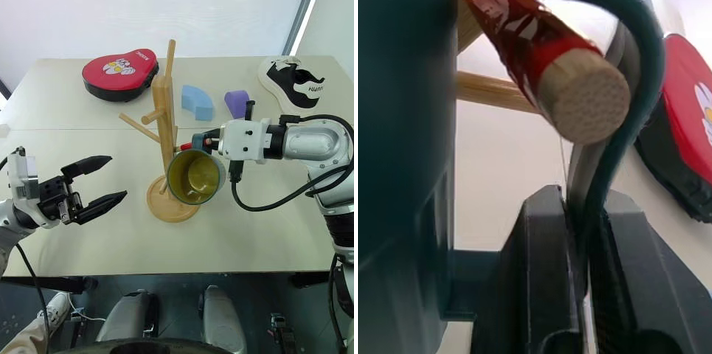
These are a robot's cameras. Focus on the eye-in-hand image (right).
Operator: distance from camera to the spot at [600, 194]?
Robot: Approximately 0.071 metres
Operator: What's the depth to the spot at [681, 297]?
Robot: Approximately 0.063 metres
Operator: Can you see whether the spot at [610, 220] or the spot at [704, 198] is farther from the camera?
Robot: The spot at [704, 198]
